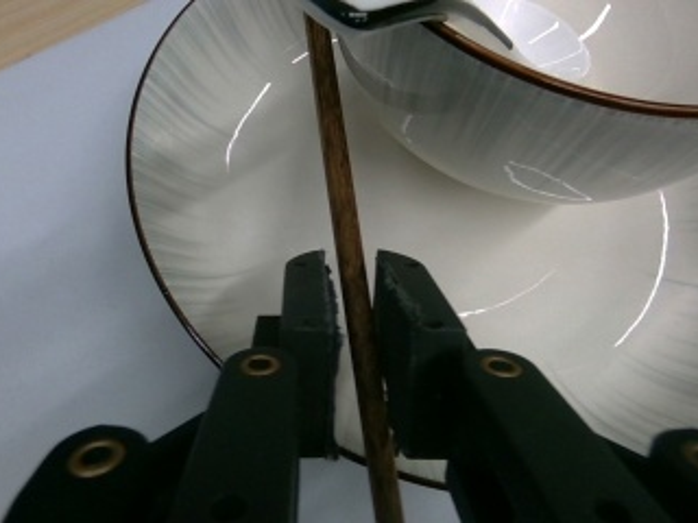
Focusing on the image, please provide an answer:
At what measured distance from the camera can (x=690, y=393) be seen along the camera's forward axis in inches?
4.65

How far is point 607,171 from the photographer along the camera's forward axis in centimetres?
9.7

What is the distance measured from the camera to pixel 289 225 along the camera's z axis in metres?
0.140

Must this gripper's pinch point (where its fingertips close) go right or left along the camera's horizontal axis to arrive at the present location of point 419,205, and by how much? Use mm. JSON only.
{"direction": "right", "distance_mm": 21}

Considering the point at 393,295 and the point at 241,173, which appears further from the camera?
the point at 241,173

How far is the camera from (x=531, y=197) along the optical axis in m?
0.119

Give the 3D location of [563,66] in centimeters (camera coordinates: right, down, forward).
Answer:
(6.4, -5.9, 14.7)

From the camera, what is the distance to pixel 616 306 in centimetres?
13.8

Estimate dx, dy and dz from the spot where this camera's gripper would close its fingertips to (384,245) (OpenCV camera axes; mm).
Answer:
(10, -12, 28)

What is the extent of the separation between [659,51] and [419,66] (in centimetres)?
9.0

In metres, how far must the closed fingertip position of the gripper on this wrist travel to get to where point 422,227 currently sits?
0.042

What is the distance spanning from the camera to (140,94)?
0.120m

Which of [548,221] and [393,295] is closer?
[393,295]

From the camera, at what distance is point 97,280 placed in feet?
0.438

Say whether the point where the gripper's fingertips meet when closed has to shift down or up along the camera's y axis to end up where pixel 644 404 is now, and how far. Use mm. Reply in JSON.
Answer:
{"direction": "down", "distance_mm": 27}

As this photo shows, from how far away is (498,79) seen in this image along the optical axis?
82mm

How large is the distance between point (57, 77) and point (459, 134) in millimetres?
146

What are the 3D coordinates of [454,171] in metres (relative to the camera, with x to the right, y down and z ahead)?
(0.026, -0.022, 0.119)

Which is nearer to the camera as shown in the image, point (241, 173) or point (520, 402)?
point (520, 402)

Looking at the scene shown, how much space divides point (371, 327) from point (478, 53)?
5.2 centimetres

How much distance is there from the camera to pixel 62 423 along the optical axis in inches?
4.63

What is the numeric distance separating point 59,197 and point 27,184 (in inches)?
0.48

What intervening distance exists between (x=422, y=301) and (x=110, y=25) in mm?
167

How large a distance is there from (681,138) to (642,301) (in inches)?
2.59

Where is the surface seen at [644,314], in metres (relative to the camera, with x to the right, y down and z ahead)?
(0.081, 0.015, 0.136)

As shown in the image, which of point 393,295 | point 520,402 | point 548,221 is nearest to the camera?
point 520,402

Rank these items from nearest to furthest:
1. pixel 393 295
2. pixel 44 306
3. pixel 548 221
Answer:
pixel 393 295, pixel 44 306, pixel 548 221
